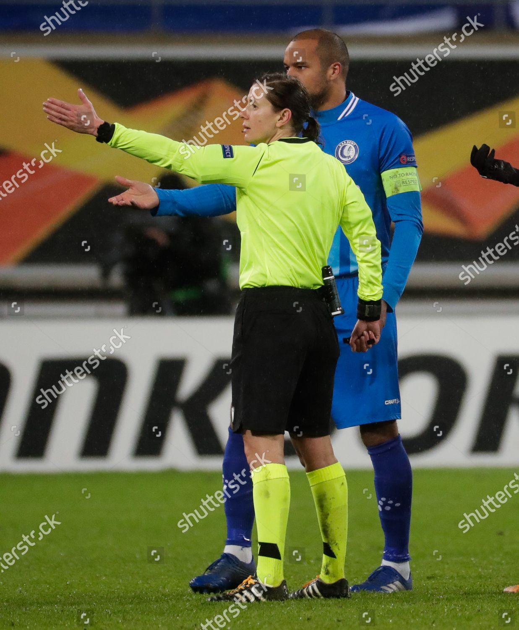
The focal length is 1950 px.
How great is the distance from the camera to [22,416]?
14.3 metres

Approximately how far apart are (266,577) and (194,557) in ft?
9.23

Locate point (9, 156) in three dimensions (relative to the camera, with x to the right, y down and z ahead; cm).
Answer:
(-255, -161, 1987)

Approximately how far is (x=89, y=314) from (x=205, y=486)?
126 inches

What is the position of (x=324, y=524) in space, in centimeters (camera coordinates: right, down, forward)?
(21, 68, 632)

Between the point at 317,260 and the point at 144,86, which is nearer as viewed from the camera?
the point at 317,260

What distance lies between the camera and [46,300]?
17750 millimetres

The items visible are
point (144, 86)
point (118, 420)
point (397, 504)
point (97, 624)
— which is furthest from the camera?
point (144, 86)

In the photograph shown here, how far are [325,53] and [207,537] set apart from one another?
3.33 m

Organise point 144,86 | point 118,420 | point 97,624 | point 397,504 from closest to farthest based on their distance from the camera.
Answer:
point 97,624 → point 397,504 → point 118,420 → point 144,86

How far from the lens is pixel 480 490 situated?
12.8 meters

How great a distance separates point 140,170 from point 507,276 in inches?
151

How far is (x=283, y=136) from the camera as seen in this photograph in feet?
21.0

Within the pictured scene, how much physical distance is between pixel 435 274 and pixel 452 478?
482 cm

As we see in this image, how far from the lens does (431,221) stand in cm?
1967

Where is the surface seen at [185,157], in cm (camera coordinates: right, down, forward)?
(-23, -48, 600)

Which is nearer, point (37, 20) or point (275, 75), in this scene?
point (275, 75)

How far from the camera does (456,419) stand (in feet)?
48.1

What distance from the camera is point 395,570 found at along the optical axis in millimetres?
7109

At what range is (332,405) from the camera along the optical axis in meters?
7.37

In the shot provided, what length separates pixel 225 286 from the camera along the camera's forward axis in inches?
643

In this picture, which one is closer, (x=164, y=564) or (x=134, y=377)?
(x=164, y=564)

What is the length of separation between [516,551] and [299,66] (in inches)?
104
